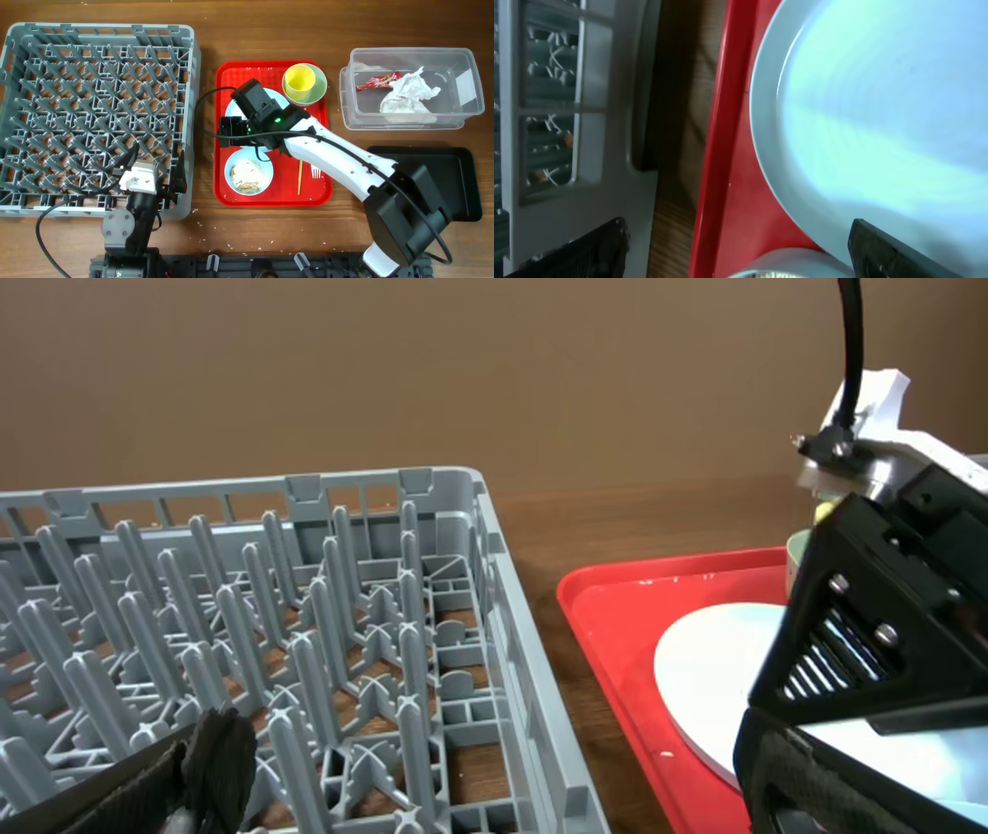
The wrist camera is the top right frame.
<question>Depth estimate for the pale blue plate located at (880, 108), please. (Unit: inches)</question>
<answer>approximately 5.5 in</answer>
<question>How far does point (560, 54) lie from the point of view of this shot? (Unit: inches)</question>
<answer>approximately 9.1 in</answer>
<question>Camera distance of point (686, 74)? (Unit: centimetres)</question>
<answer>approximately 19.2 cm</answer>
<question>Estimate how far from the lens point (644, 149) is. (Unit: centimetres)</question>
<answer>approximately 21.3 cm</answer>
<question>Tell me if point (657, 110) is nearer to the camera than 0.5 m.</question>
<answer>yes</answer>
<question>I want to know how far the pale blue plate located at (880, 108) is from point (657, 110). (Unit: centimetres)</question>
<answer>approximately 16.2 cm</answer>
